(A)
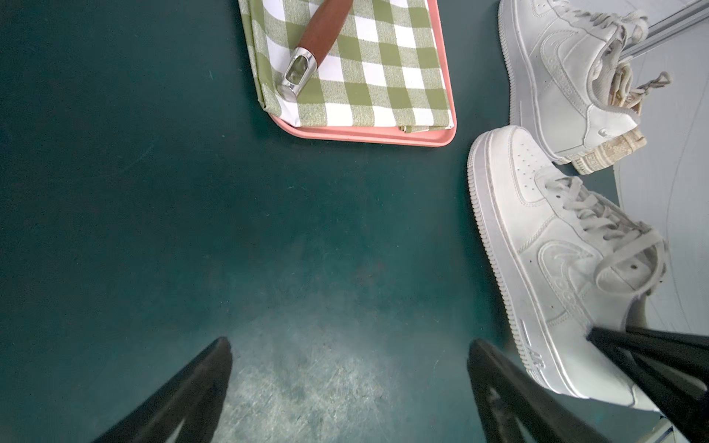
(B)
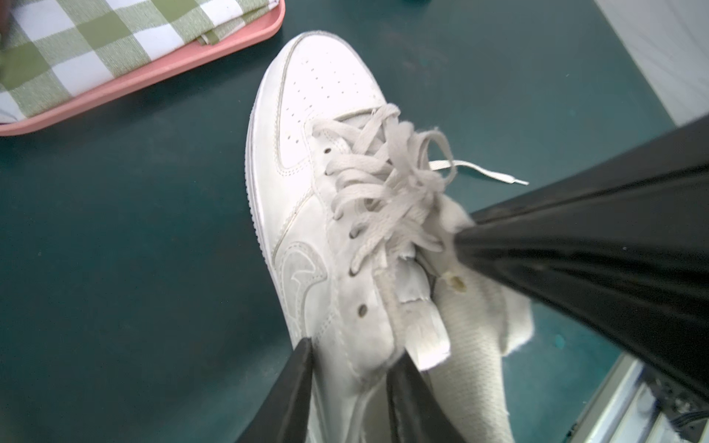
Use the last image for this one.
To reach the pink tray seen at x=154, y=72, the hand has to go left.
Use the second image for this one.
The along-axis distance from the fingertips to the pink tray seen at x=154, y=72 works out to 4.7 inches.
